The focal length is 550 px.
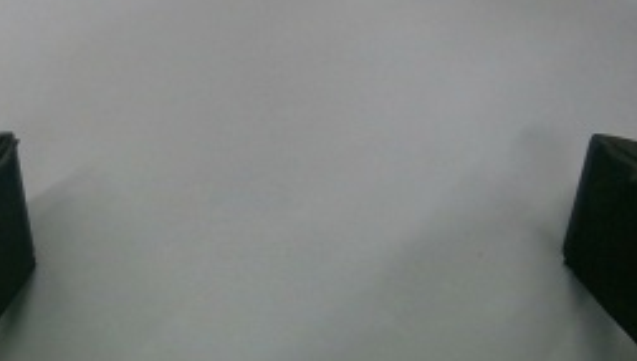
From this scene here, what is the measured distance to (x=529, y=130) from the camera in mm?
111

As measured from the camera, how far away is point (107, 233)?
0.311ft

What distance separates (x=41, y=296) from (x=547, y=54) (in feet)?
0.356

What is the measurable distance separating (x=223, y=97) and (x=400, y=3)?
0.144 feet

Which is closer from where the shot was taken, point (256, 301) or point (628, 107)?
point (256, 301)

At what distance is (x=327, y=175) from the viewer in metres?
0.103

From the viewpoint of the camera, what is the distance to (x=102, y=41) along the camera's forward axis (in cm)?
10.9

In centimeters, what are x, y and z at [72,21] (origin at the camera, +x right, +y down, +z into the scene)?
(-5.2, -3.4, 11.0)

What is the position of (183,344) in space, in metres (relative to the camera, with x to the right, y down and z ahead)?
(-0.022, 0.027, 0.090)

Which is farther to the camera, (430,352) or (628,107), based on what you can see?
(628,107)

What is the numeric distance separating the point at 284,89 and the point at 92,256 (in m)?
0.048

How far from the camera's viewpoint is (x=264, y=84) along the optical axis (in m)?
0.109

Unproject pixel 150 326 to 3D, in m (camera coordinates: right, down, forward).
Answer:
(-0.028, 0.024, 0.090)

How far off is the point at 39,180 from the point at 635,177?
0.312ft

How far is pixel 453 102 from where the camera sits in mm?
112

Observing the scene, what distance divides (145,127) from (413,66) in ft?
0.181

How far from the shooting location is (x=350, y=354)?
0.302 feet

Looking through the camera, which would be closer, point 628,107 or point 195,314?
point 195,314

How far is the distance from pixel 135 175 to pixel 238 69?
0.098 ft

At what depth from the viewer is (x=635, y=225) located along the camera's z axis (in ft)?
0.248

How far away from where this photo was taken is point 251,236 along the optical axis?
0.097 metres
